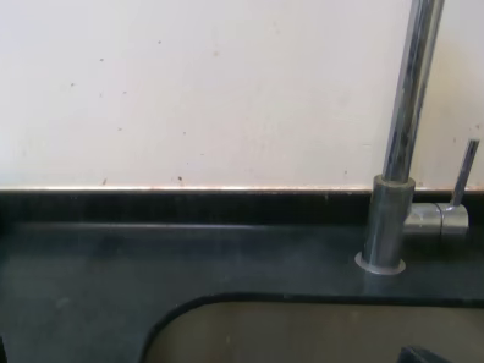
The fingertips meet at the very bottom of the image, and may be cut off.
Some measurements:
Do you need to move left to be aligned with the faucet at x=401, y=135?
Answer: nope
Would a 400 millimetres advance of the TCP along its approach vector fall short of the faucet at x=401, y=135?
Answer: nope
